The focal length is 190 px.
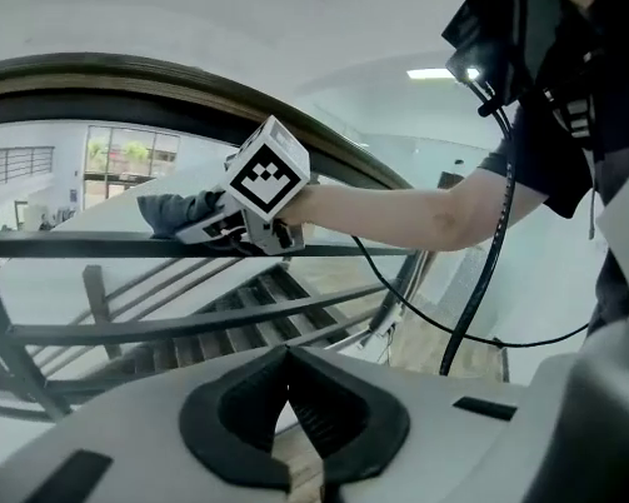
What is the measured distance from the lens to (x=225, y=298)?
6.029ft

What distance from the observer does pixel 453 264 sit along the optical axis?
241.3 cm

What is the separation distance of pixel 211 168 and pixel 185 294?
125.4 centimetres

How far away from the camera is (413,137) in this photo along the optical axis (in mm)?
2703

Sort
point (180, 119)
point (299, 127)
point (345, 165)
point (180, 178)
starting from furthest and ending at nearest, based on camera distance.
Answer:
point (180, 178), point (345, 165), point (299, 127), point (180, 119)

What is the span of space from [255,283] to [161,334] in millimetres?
1767

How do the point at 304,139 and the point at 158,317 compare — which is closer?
the point at 304,139

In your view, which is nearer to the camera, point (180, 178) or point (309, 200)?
point (309, 200)

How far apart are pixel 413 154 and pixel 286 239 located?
333.7 centimetres

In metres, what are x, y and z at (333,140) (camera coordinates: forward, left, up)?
(0.284, -0.034, 0.178)

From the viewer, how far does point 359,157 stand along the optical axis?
1.109ft

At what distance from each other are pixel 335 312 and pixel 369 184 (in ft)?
4.413

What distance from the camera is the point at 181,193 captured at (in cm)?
130.8

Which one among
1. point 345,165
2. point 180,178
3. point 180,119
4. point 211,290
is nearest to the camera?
point 180,119

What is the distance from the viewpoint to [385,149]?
3.074m

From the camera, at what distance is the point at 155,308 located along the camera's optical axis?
1435mm

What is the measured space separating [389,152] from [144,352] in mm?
4430

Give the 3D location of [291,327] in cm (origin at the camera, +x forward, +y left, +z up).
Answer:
(148.4, 17.6, -62.7)

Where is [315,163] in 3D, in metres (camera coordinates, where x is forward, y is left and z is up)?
(0.297, -0.004, 0.145)

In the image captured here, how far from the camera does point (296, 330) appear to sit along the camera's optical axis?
144.5 centimetres

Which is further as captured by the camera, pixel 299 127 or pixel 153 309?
pixel 153 309

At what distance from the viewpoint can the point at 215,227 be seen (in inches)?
8.55

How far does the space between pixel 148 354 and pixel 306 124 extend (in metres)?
2.292
